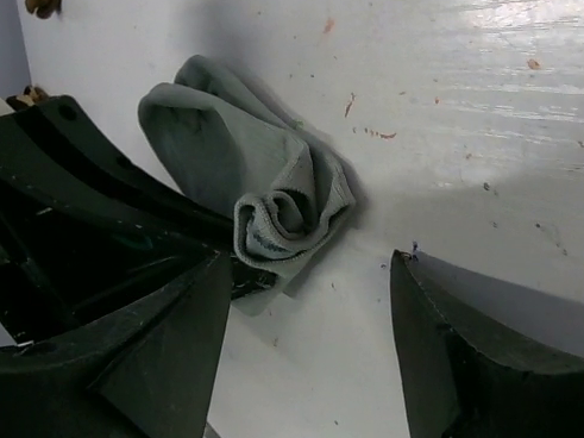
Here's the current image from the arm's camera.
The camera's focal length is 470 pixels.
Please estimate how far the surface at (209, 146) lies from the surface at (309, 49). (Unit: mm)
71 millimeters
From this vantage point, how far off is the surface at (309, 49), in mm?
163 millimeters
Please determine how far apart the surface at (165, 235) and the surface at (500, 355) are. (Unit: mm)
140 millimeters
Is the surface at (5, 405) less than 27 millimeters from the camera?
Nope
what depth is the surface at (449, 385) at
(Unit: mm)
73 millimeters
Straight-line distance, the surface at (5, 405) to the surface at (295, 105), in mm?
143 millimeters
